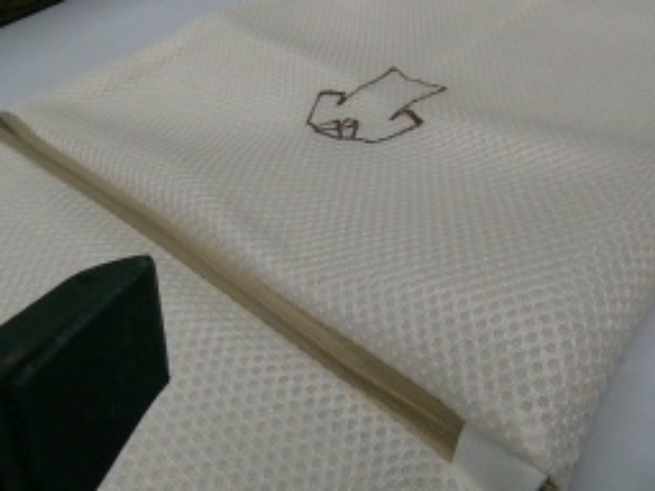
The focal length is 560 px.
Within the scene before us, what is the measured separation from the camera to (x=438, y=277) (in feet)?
0.55

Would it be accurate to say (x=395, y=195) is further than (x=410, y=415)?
Yes

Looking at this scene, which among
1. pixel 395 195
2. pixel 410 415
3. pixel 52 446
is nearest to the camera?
pixel 52 446

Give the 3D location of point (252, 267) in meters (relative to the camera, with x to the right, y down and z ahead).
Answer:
(-0.024, 0.007, 0.186)

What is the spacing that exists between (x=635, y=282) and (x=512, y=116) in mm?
110

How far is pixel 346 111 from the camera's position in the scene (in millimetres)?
261

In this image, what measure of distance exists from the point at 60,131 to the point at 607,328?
0.25 m

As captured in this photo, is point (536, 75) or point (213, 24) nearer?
point (536, 75)

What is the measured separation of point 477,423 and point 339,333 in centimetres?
4.8

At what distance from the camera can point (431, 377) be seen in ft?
0.47

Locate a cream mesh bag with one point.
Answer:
(482, 203)

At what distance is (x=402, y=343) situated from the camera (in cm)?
15.1

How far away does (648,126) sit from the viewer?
230mm

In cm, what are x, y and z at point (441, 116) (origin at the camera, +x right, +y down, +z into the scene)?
(5.2, -5.8, 24.7)

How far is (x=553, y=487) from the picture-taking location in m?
0.12

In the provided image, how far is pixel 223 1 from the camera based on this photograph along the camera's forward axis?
38.5 cm

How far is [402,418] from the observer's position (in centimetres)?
14.6
